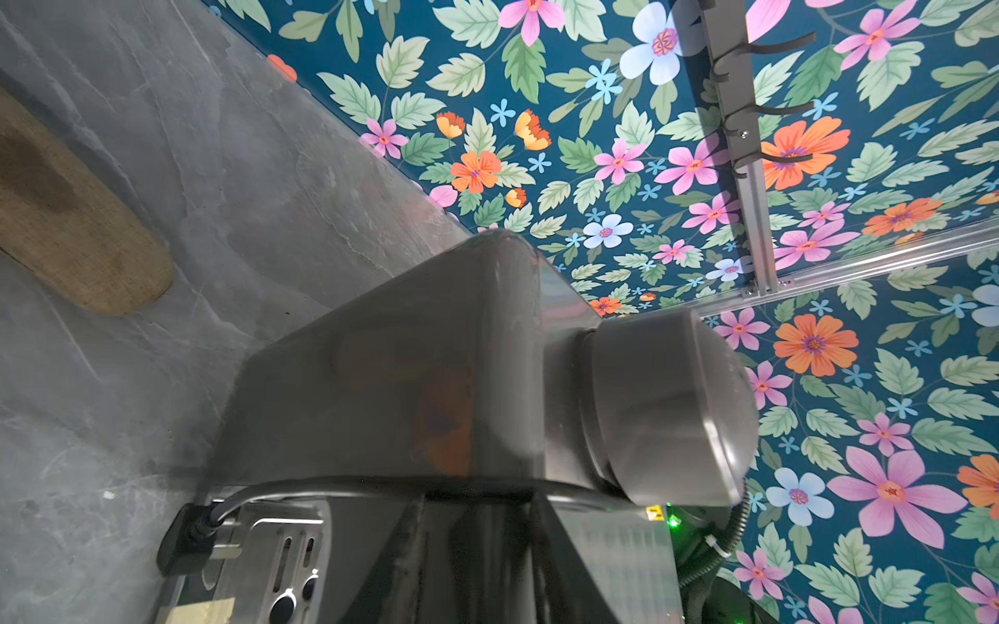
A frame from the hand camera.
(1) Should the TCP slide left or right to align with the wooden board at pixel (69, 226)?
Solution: Left
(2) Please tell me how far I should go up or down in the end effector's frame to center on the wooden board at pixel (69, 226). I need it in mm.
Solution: Up: 38mm
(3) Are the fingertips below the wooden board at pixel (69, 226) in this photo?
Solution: Yes
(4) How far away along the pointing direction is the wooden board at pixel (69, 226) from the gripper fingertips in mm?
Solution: 146mm
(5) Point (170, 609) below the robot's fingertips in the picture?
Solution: Yes
